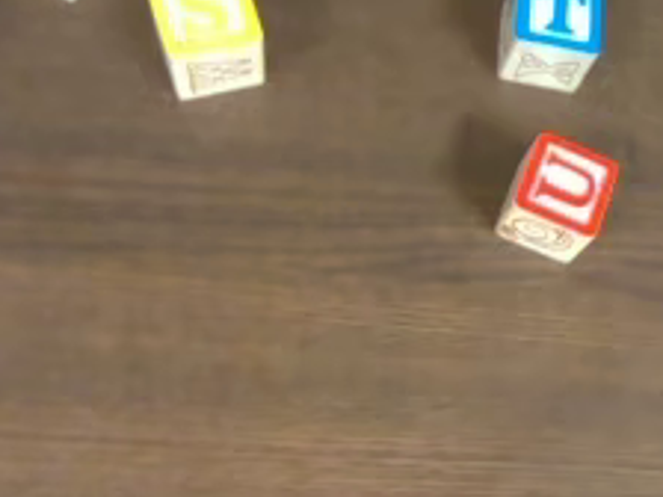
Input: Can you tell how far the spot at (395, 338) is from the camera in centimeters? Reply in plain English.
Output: Relative to the camera, the spot at (395, 338) sits at a depth of 33.4 cm.
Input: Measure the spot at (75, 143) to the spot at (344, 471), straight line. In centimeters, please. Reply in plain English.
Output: Going straight from the spot at (75, 143) to the spot at (344, 471) covers 13.9 cm.
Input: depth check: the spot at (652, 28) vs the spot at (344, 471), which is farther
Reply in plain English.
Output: Of the pair the spot at (652, 28) and the spot at (344, 471), the one farther out is the spot at (652, 28).
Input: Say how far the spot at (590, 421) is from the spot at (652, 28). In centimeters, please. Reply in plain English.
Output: The actual distance between the spot at (590, 421) and the spot at (652, 28) is close to 16.1 cm.
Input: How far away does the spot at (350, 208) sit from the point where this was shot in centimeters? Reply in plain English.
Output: The distance between the lens and the spot at (350, 208) is 34.7 cm.
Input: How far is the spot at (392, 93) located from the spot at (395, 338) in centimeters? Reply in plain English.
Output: A string stretched from the spot at (392, 93) to the spot at (395, 338) would measure 9.1 cm.
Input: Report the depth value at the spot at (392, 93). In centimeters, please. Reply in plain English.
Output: The spot at (392, 93) appears at a camera distance of 36.1 cm.
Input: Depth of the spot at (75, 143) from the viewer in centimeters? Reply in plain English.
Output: The z-distance from the camera to the spot at (75, 143) is 34.9 cm.
